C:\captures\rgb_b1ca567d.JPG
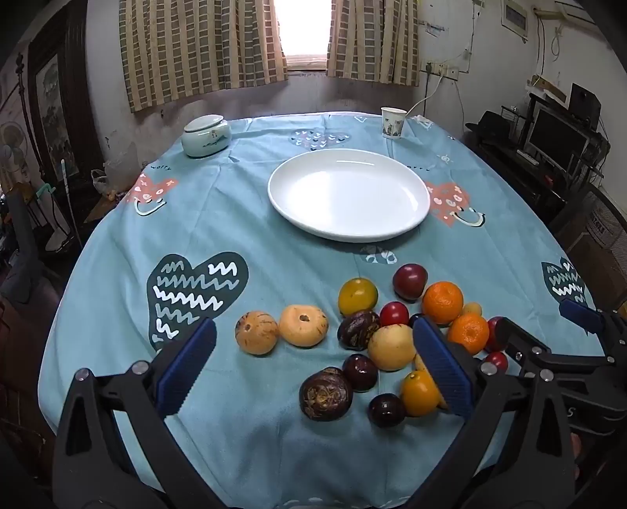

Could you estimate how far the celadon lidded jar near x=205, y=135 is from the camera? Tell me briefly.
494 millimetres, roughly.
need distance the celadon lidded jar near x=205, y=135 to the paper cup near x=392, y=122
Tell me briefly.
Straight line: 482 millimetres.
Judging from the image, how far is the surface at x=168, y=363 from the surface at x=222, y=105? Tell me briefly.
Best guess: 1335 millimetres.
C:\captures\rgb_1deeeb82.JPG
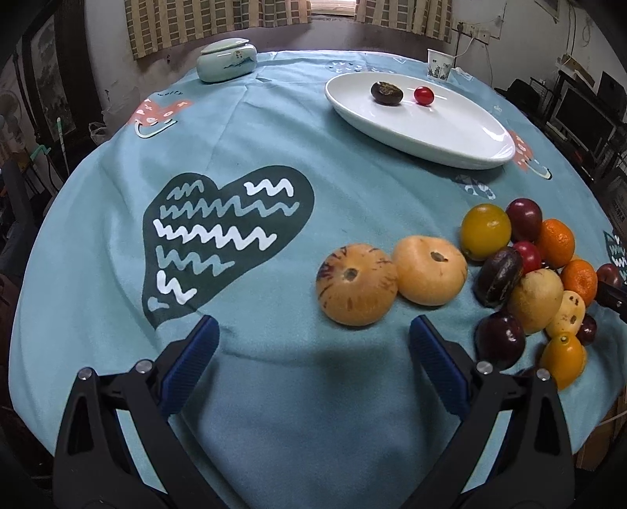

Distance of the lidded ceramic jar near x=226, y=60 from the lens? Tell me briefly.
Maybe 346 millimetres.
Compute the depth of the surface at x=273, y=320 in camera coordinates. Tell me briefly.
About 126 millimetres.
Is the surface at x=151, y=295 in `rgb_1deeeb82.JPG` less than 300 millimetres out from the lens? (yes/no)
yes
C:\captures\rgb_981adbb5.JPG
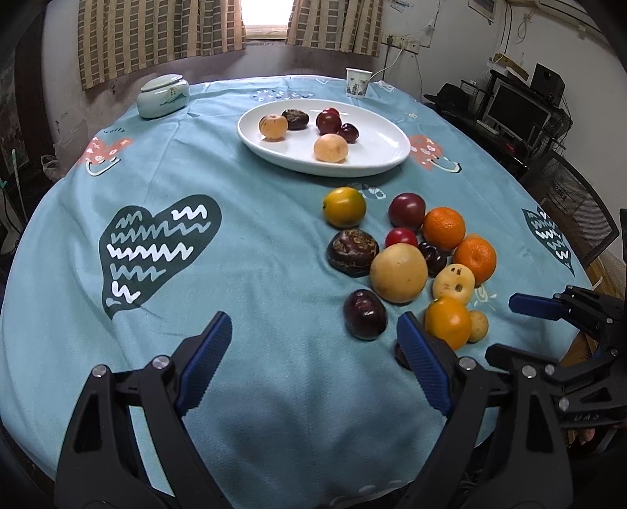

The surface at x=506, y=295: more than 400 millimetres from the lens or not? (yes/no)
no
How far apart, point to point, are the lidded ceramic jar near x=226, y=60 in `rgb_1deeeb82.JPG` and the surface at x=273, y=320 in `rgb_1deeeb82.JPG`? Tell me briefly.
~492 millimetres
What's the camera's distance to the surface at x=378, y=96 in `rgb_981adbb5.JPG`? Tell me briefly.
I'd say 601 millimetres.
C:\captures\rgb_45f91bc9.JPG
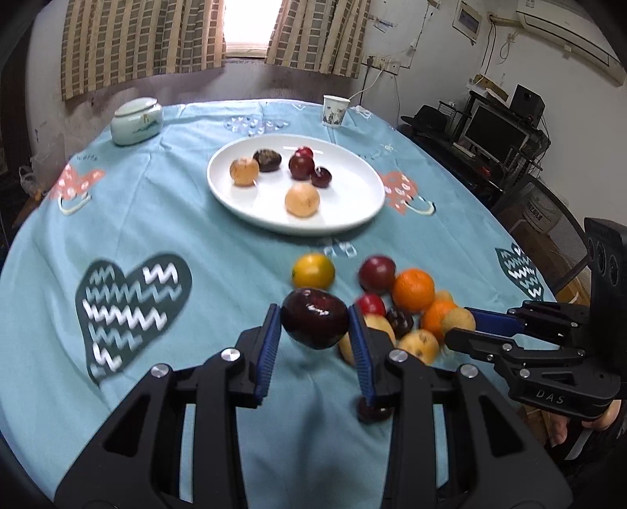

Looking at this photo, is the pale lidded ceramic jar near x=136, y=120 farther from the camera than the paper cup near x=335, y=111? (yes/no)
no
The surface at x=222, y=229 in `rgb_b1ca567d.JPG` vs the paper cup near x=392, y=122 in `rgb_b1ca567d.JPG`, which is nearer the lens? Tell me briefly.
Should be the surface at x=222, y=229 in `rgb_b1ca567d.JPG`.
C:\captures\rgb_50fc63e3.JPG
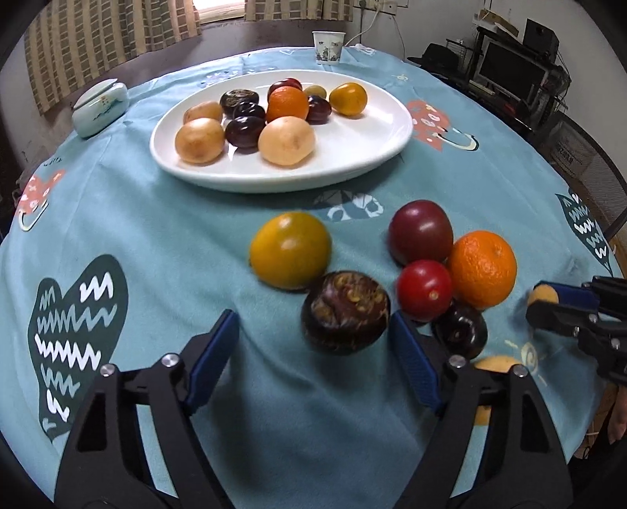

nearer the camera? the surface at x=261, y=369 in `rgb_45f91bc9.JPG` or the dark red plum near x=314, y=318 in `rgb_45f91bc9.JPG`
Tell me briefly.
That's the surface at x=261, y=369 in `rgb_45f91bc9.JPG`.
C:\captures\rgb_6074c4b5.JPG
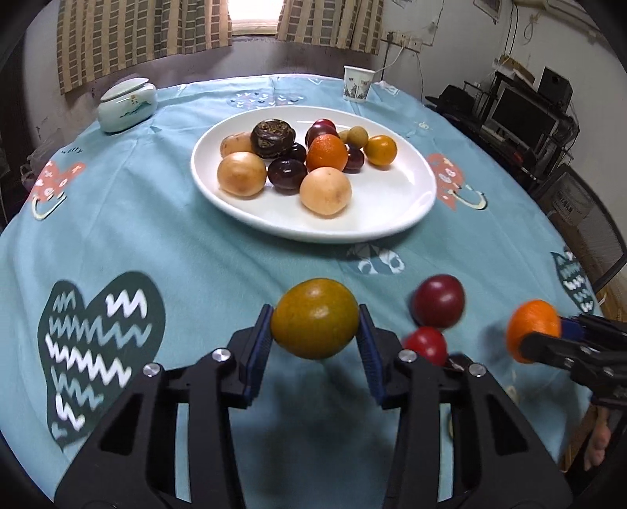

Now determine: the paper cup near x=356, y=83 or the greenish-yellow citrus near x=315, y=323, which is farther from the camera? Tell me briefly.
The paper cup is farther.
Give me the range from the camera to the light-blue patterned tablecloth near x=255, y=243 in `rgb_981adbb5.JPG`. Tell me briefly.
Around 205 millimetres.
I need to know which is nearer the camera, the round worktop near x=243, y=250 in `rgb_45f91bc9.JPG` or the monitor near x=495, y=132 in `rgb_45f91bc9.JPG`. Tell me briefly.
The round worktop, it seems.
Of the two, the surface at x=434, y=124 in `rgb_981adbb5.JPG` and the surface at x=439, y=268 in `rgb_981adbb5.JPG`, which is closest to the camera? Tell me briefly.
The surface at x=439, y=268 in `rgb_981adbb5.JPG`, it seems.
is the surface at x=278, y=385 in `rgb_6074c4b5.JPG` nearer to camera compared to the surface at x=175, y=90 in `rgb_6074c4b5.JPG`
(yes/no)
yes
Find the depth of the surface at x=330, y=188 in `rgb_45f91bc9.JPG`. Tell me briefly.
The camera is 356 millimetres from the surface at x=330, y=188 in `rgb_45f91bc9.JPG`.
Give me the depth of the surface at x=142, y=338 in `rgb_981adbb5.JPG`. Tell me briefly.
Looks like 137 millimetres.
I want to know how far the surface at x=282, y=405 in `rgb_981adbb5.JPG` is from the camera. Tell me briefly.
123 millimetres or so.
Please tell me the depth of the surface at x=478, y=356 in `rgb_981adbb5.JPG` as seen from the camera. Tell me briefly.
149 millimetres or so.
